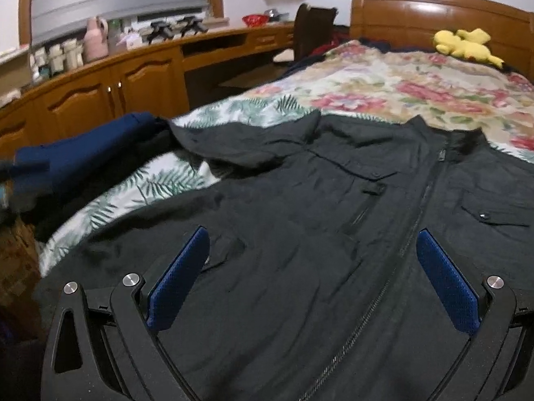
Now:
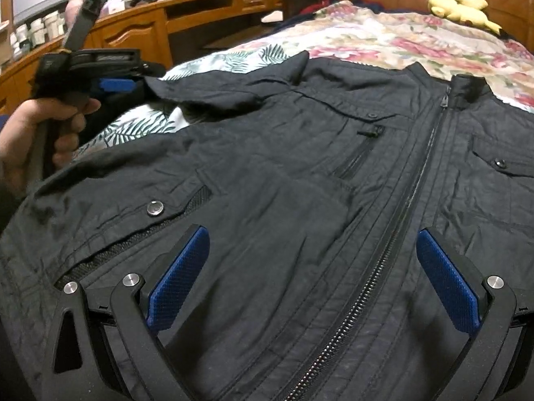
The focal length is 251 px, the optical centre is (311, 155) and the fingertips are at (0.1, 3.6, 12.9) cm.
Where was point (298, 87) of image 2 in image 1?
[312, 146]
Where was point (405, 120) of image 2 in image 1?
[404, 178]
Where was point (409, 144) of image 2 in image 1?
[406, 201]
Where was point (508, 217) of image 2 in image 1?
[484, 264]
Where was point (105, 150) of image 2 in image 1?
[145, 201]
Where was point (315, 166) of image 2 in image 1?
[326, 224]
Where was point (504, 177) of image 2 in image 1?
[487, 227]
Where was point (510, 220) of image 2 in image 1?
[485, 266]
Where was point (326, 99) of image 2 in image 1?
[336, 159]
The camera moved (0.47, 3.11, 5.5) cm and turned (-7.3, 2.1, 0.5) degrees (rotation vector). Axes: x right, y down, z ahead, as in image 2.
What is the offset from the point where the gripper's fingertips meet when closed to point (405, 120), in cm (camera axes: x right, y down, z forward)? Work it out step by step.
In image 1: (404, 178)
Lens distortion: too large to triangulate
Estimated depth ≈ 30.2 cm
Right of the camera ≈ 11.9 cm
Down from the camera ≈ -4.4 cm
From the fingertips = (right, down, depth) - fingertips = (11.9, -4.4, 30.2) - (0.1, 3.6, 12.9) = (11.8, -8.0, 17.3) cm
Between the fingers? no
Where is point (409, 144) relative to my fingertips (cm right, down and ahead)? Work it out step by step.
In image 1: (406, 201)
Lens distortion: too large to triangulate
Estimated depth ≈ 25.9 cm
Right of the camera ≈ 10.6 cm
Down from the camera ≈ -1.2 cm
From the fingertips = (right, down, depth) - fingertips = (10.6, -1.2, 25.9) - (0.1, 3.6, 12.9) = (10.5, -4.8, 13.0) cm
Between the fingers? no
